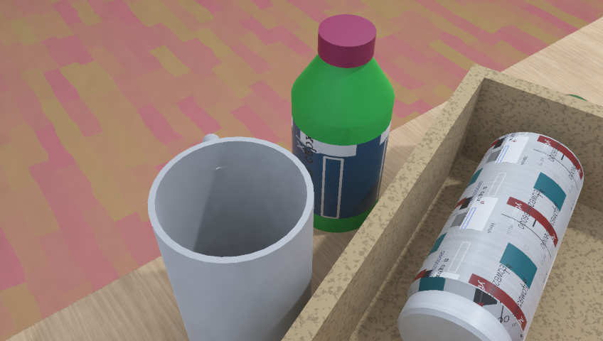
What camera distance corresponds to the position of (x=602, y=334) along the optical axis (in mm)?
310

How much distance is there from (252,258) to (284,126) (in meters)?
1.118

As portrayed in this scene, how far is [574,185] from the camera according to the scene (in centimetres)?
32.2

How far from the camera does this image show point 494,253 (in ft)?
0.900

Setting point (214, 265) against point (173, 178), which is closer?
point (214, 265)

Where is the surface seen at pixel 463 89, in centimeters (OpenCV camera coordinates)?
(10.2, -5.1, 34.5)

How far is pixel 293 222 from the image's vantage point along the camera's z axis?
29.3 centimetres

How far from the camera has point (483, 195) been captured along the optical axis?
30.7 centimetres

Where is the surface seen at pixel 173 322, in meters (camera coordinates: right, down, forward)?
(-0.074, 0.088, 0.318)

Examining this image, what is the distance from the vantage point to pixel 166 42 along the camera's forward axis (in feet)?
5.159

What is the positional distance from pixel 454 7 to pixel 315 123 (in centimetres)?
155.7

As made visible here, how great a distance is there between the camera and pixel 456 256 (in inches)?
10.93

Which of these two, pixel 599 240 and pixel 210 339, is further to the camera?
pixel 599 240

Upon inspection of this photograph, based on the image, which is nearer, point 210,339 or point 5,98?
point 210,339

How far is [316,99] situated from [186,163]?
0.256 ft

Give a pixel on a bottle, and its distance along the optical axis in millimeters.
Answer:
(343, 123), 292 millimeters

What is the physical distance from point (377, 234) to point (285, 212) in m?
0.053

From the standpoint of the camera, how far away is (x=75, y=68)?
4.879ft
